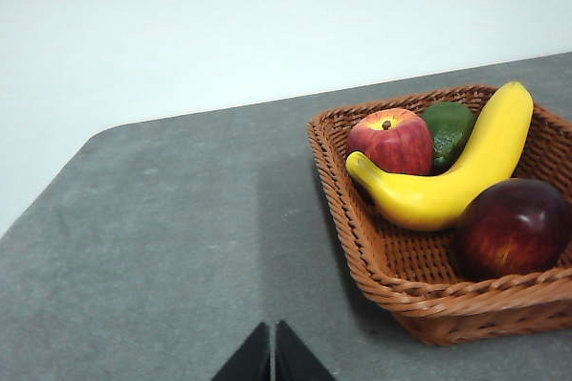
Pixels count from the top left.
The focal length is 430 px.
1. how far do the fingers have to go forward to get to the plum at (x=512, y=227)
Answer in cm. Roughly is fine. Leave out the unit.
12
2. Along the approach vector, what's the offset from the TCP to the banana at (x=456, y=172)? Answer in cm. Roughly is fine. Leave out the unit.
20
3. How much do the fingers need to go left or right to get in line with the plum at (x=512, y=227)? Answer in cm. Roughly is fine.
13 to the right
4. Is the banana at (x=456, y=172) on the left or right of the gripper as seen in the photo?
right
